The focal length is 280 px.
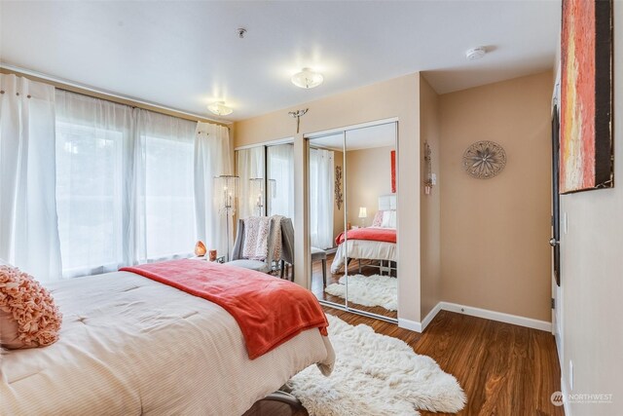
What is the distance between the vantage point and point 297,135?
12.1 feet

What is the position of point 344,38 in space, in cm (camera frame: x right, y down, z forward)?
(26, -134, 218)

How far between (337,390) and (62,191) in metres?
3.22

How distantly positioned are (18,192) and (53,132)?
648 mm

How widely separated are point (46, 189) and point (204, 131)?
196 cm

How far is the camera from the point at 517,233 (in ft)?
9.53

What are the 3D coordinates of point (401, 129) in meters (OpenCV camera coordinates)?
(0.93, -0.81, 2.85)

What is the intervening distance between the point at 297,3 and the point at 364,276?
281 cm

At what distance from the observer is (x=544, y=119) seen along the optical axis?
275 centimetres

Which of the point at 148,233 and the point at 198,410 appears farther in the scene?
the point at 148,233

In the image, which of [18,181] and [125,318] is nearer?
[125,318]

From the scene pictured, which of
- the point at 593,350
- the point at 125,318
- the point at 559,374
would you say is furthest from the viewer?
the point at 559,374

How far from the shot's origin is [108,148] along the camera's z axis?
3.16 meters

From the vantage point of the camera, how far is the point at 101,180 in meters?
3.10

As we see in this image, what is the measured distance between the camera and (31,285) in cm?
117

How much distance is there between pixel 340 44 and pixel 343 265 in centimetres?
244

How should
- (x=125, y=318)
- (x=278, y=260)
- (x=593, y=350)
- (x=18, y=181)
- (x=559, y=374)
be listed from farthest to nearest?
1. (x=278, y=260)
2. (x=18, y=181)
3. (x=559, y=374)
4. (x=125, y=318)
5. (x=593, y=350)

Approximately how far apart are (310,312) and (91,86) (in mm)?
3343

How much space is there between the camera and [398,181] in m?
2.90

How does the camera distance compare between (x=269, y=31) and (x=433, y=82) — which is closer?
(x=269, y=31)

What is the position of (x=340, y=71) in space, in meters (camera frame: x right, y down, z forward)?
(0.29, -1.36, 2.75)

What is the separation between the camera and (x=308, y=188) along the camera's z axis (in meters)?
3.67

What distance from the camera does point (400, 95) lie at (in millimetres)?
2865
